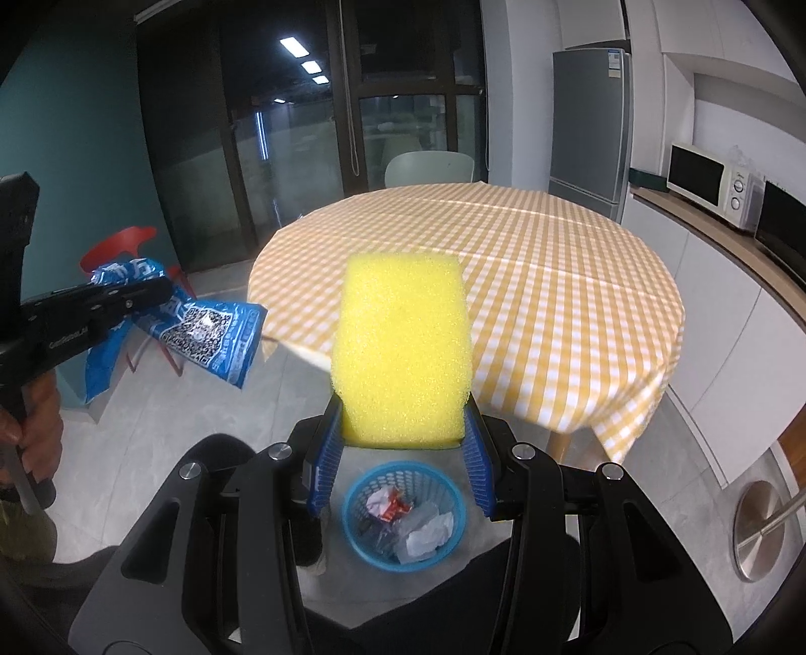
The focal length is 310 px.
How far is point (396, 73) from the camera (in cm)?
155.4
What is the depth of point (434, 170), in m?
1.34
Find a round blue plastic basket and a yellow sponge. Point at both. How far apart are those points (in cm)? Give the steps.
Round blue plastic basket: at (421, 483), depth ~ 72.8 cm
Yellow sponge: at (401, 367), depth ~ 12.2 cm
Offset across the image ~ 40.4 cm
Depth offset = 72.8 - 12.2 = 60.6 cm
Straight-line distance = sqrt(offset across the image**2 + depth offset**2) = sqrt(40.4**2 + 60.6**2) = 72.8 cm
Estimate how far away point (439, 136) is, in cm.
189.1
